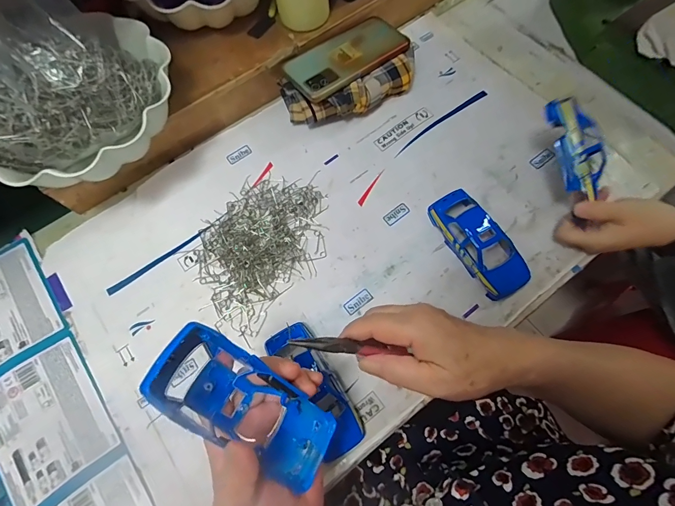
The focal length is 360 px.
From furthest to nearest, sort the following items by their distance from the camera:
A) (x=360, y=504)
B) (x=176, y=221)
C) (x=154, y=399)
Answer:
1. (x=176, y=221)
2. (x=360, y=504)
3. (x=154, y=399)

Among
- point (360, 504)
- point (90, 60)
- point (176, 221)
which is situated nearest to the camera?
point (90, 60)

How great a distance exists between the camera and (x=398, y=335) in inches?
10.62

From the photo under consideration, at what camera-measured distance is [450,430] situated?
0.408 metres

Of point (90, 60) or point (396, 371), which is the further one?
point (90, 60)

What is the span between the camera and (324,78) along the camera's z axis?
437 mm

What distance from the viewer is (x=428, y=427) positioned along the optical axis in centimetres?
42.1

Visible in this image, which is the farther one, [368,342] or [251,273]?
[251,273]

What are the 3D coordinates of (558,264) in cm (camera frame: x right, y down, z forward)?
(25.3, 1.4, 40.7)

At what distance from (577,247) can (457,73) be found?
0.945 feet

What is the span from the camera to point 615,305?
40.87 inches

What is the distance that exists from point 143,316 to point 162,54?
0.288m

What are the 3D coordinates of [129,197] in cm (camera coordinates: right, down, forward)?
(-26.5, -7.0, 45.5)

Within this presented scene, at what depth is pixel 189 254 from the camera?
1.394 ft

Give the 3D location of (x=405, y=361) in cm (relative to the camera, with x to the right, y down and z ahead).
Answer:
(5.1, 8.1, 26.6)

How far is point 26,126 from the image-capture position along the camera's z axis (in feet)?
1.053

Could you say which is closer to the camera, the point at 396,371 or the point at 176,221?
the point at 396,371

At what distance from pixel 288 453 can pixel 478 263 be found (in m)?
0.262

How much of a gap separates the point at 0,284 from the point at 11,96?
0.232 metres

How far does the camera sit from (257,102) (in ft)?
1.613

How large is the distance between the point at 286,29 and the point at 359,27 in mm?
97

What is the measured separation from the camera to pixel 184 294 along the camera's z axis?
408 mm

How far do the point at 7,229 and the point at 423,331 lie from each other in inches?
19.84
